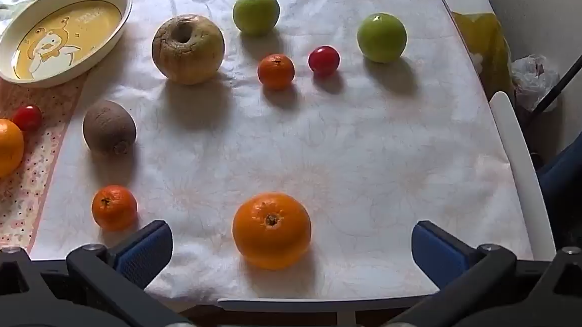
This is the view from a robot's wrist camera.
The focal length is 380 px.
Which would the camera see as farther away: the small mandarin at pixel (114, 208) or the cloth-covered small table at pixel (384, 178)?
The cloth-covered small table, I'd say.

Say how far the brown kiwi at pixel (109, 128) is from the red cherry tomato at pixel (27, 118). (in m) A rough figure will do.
Just about 0.12m.

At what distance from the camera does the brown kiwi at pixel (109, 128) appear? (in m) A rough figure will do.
Looks like 0.31m.

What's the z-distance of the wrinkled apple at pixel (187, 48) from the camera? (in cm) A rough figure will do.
Depth: 34cm.

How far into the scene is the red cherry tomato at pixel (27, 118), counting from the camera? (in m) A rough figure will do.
Its depth is about 0.33m.

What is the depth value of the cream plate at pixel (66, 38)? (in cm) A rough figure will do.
I'd estimate 41cm.

